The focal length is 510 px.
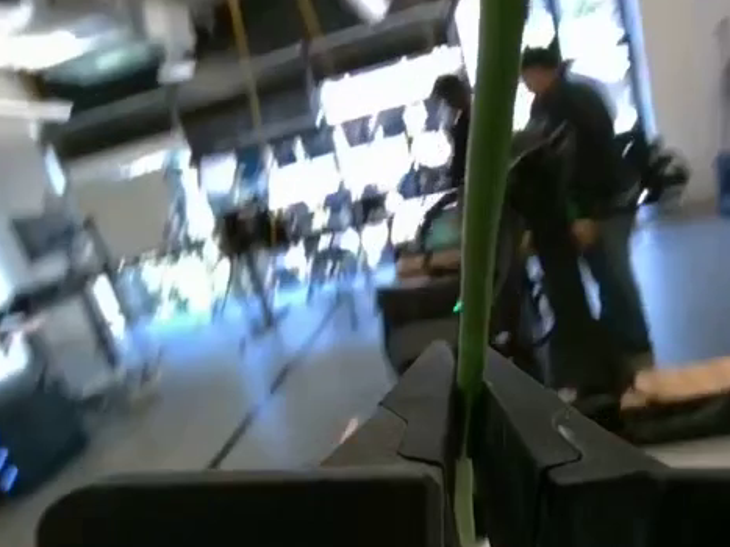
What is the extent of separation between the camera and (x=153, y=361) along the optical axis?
4.589 m

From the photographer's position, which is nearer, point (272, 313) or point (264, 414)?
point (264, 414)

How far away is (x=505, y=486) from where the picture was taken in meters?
0.071

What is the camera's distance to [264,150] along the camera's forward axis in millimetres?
4732

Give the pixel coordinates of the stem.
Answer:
(480, 228)

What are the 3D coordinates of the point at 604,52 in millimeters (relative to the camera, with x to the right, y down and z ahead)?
(2112, -1955, 4291)

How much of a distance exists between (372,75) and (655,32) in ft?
8.107

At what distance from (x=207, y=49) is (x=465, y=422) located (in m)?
5.119

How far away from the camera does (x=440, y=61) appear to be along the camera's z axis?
438.9 cm

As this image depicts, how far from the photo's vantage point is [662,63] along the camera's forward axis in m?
4.166

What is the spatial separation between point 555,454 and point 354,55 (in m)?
4.822

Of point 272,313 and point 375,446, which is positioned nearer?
point 375,446

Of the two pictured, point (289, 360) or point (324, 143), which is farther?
point (324, 143)

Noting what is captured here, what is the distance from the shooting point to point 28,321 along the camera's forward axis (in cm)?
365.8

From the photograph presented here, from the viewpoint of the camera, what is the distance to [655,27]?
411.9 centimetres

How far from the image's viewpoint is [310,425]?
2.864 metres

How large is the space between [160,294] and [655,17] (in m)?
5.070

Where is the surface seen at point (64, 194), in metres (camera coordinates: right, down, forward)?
(-2.486, -0.655, 4.451)
